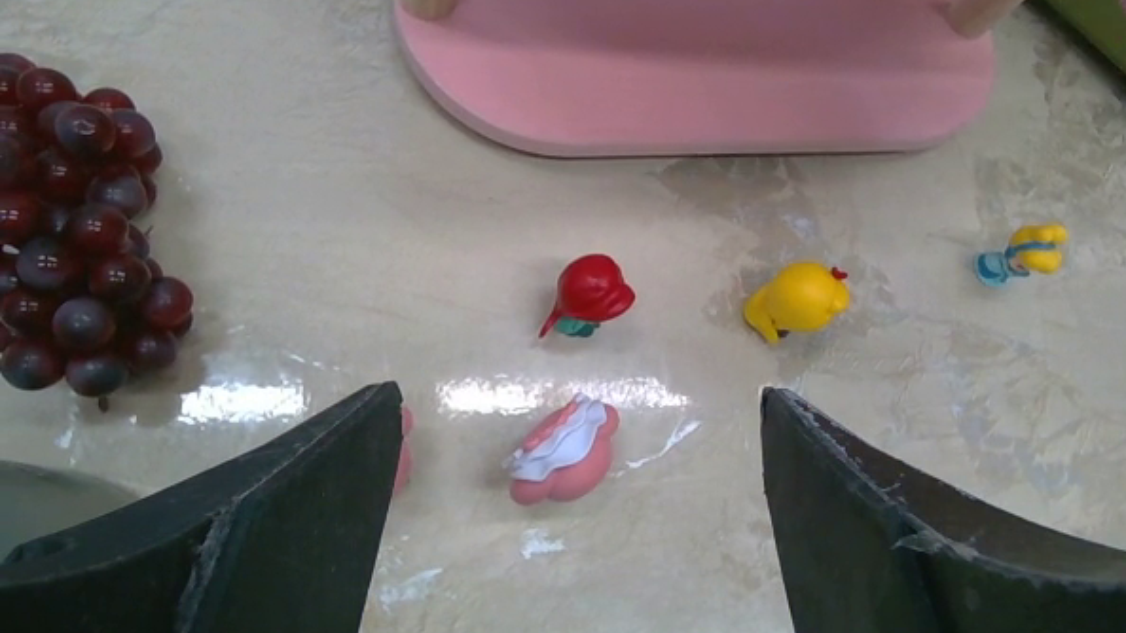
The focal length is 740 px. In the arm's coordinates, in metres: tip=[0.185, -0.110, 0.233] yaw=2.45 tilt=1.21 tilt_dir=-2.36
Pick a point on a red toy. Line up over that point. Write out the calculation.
Red toy: at (596, 296)
Where the gripper would land: (478, 493)
Gap right in the picture ≈ 0.045 m
Gap up in the picture ≈ 0.087 m
Picture right, in the arm's axes = (cos(yaw), sin(yaw)) = (cos(2.45), sin(2.45)) = (-0.770, 0.638)
Picture up, in the arm's axes = (-sin(yaw), cos(yaw)) = (-0.638, -0.770)
Move = gap right × picture right + gap up × picture up = 0.045 × (-0.770, 0.638) + 0.087 × (-0.638, -0.770) = (-0.090, -0.038) m
New position = tip + move = (0.185, -0.110) + (-0.090, -0.038) = (0.095, -0.148) m
Distance to move = √((-0.090)² + (-0.038)²) = 0.098 m
Lined up already (within 0.02 m)? 0.098 ≥ 0.02, so no
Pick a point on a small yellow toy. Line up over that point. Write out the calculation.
Small yellow toy: at (806, 296)
Where the gripper would land: (478, 493)
Gap right in the picture ≈ 0.155 m
Gap up in the picture ≈ 0.096 m
Picture right, in the arm's axes = (cos(yaw), sin(yaw)) = (cos(2.45), sin(2.45)) = (-0.770, 0.638)
Picture up, in the arm's axes = (-sin(yaw), cos(yaw)) = (-0.638, -0.770)
Move = gap right × picture right + gap up × picture up = 0.155 × (-0.770, 0.638) + 0.096 × (-0.638, -0.770) = (-0.181, 0.025) m
New position = tip + move = (0.185, -0.110) + (-0.181, 0.025) = (0.004, -0.085) m
Distance to move = √((-0.181)² + 0.025²) = 0.183 m
Lined up already (within 0.02 m)? 0.183 ≥ 0.02, so no
